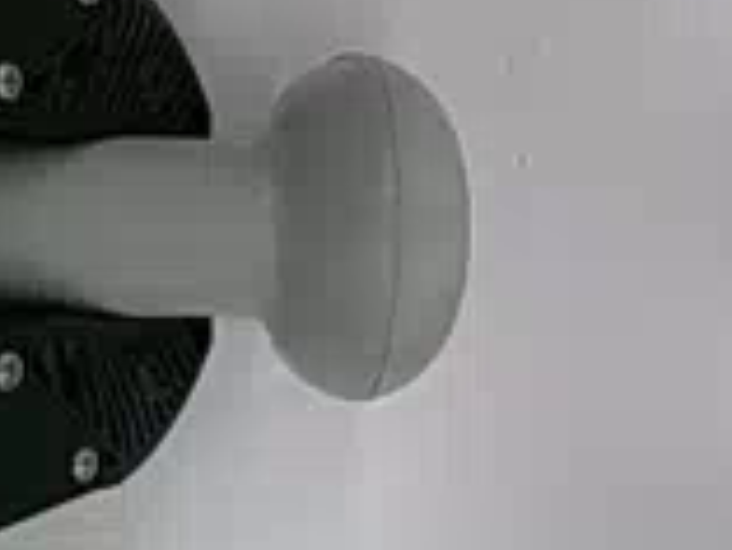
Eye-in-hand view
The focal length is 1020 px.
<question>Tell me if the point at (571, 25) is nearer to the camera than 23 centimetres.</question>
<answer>No.</answer>
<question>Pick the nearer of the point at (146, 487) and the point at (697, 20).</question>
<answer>The point at (146, 487).</answer>
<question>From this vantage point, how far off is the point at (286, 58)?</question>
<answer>Roughly 26.2 centimetres.</answer>
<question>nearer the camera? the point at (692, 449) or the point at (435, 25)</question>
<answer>The point at (435, 25).</answer>
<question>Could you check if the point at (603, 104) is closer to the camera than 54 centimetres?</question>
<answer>Yes.</answer>
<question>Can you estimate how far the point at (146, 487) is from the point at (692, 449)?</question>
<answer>Roughly 23.4 centimetres.</answer>
